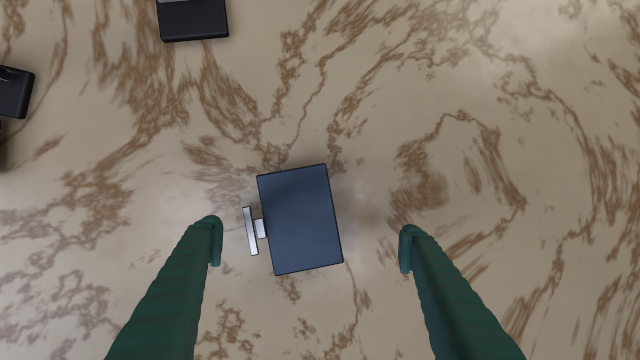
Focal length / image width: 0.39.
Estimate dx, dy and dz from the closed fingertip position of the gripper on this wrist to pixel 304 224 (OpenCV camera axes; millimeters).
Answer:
(-10, -12, 35)

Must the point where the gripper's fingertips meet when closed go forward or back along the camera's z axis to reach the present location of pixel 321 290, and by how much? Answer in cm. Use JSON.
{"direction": "forward", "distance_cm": 9.2}

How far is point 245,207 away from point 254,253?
0.056 meters

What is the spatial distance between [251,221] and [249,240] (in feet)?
0.074

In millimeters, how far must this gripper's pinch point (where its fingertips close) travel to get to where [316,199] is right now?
56

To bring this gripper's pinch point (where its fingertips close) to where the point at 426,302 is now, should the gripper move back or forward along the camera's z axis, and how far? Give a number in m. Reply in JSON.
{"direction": "back", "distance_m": 0.142}

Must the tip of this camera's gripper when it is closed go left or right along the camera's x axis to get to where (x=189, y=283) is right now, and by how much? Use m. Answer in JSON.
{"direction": "left", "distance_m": 0.054}

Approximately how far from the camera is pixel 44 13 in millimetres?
366

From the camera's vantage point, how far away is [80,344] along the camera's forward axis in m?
0.372

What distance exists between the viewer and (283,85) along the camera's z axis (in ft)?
1.254

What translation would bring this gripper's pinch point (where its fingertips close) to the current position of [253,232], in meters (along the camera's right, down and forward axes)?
(-0.070, -0.005, 0.018)

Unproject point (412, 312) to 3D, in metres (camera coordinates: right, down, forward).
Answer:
(0.138, 0.198, 0.394)

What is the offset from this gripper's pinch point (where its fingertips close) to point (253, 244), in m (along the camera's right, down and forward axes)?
(-0.070, 0.009, 0.018)

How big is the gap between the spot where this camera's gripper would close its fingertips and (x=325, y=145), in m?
0.150

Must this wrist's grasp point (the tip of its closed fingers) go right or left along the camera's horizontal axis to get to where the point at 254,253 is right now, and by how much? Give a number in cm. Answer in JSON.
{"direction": "left", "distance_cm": 6.9}

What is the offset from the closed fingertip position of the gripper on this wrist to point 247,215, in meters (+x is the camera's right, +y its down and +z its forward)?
(-0.077, -0.026, 0.018)

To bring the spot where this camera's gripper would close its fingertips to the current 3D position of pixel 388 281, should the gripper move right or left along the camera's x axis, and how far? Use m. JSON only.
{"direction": "right", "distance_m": 0.111}

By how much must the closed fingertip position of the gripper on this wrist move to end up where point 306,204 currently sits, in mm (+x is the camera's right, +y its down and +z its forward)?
(-8, -37, 35)

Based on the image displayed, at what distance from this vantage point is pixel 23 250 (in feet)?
1.206
